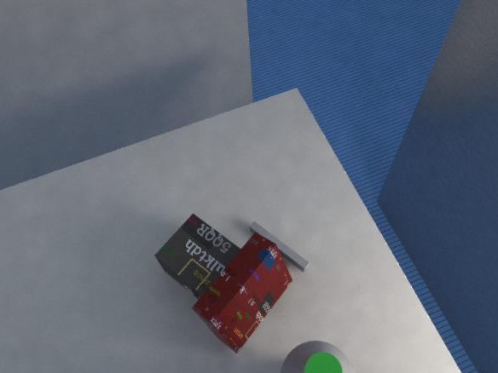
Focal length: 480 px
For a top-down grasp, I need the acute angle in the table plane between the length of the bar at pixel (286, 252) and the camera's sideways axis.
40°
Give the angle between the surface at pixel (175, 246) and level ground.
0°
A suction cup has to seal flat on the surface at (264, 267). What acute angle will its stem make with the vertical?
72°
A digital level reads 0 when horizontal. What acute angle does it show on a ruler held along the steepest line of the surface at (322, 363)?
0°
